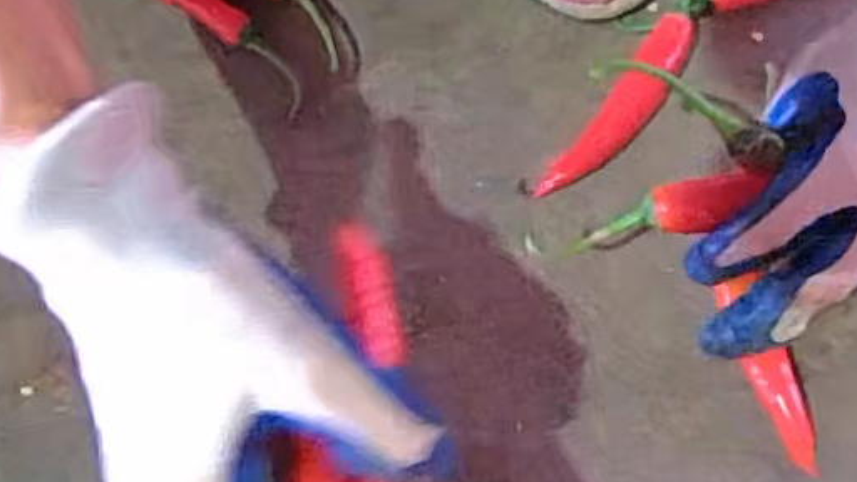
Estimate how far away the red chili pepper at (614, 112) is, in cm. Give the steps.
Edge pixels: (686, 12), (543, 198)
True span ≈ 9.9 cm
Apparent span = √((686 - 543)² + (198 - 12)²) = 235 px
Focal length ≈ 960 px
Depth = focal length × true span / apparent span = 960 × 9.9 / 235 = 40.4 cm
